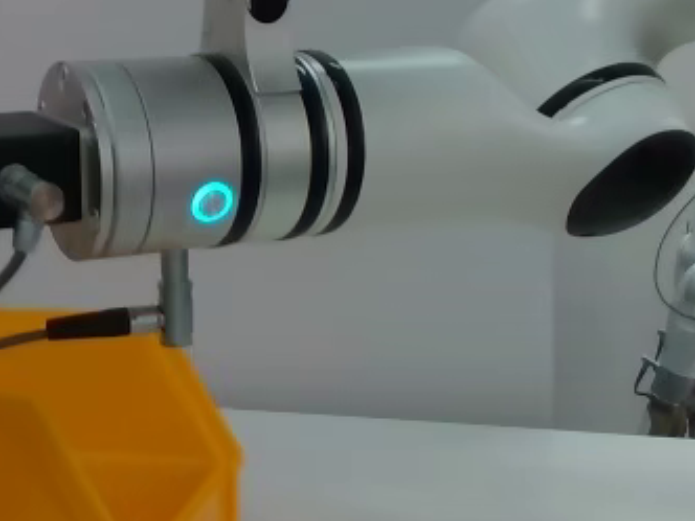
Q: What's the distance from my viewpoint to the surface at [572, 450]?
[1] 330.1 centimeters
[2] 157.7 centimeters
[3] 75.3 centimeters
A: 3
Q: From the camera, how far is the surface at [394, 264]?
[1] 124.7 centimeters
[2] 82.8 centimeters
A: 2
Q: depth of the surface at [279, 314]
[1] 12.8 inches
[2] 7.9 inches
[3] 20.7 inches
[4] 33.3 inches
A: 4
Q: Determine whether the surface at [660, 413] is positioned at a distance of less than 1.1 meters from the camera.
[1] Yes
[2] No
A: 2
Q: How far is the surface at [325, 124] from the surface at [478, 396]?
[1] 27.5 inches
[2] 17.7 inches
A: 2
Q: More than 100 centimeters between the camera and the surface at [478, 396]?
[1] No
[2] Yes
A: 1
